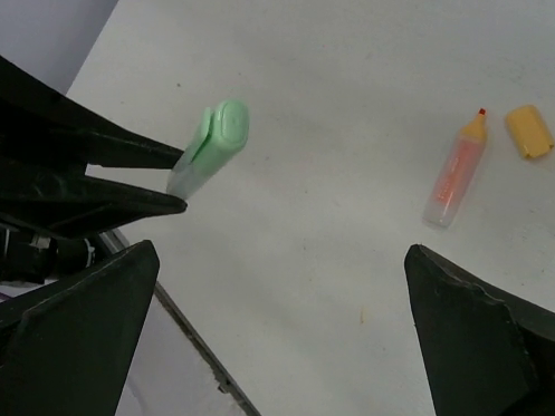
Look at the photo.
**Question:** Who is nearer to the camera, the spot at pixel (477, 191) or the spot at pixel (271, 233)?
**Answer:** the spot at pixel (477, 191)

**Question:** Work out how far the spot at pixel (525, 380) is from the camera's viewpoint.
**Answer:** approx. 7.1 cm

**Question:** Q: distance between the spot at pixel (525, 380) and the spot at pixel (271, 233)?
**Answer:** approx. 39.5 cm

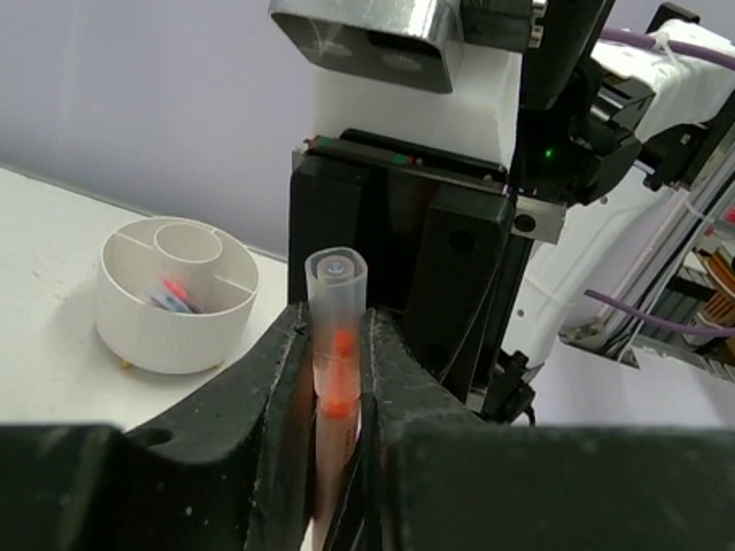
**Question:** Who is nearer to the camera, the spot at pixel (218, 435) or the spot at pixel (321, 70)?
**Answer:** the spot at pixel (218, 435)

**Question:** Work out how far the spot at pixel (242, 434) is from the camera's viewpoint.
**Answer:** approx. 7.6 cm

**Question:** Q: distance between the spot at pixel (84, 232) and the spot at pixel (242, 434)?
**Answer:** approx. 73.0 cm

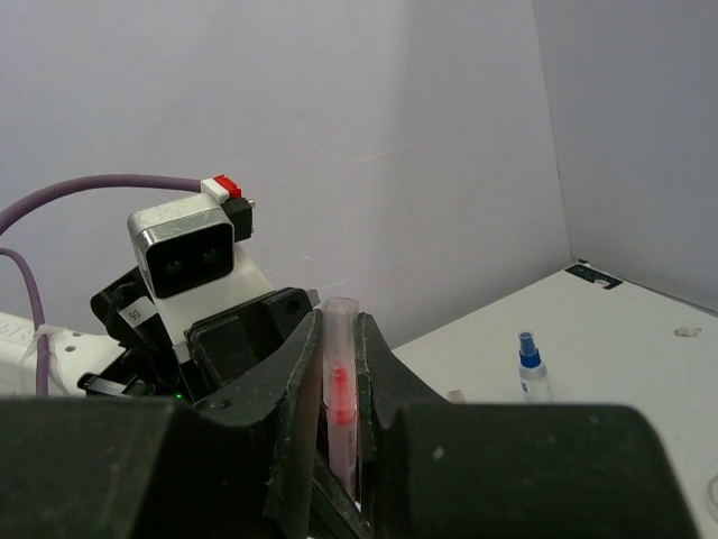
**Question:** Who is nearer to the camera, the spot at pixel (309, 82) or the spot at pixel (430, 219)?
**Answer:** the spot at pixel (309, 82)

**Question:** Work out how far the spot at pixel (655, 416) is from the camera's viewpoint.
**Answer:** approx. 50.0 cm

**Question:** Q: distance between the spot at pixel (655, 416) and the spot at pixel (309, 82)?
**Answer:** approx. 63.4 cm

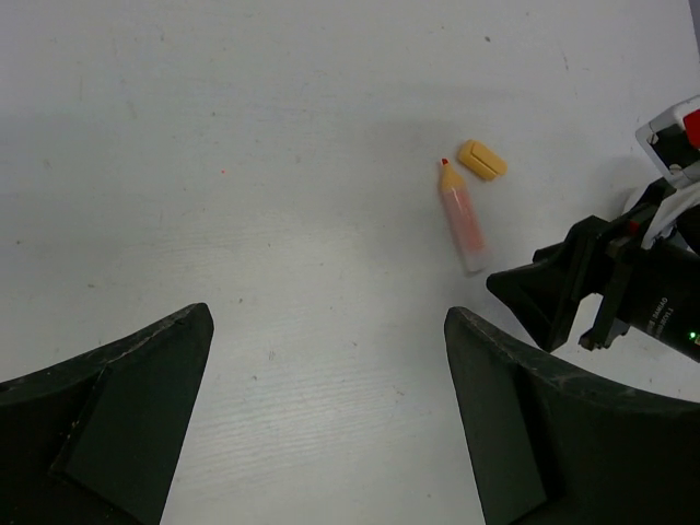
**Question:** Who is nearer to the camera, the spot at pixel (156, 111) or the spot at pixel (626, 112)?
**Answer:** the spot at pixel (156, 111)

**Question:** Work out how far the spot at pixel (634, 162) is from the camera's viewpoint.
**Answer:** approx. 50.3 cm

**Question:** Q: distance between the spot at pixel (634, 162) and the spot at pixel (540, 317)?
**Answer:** approx. 32.4 cm

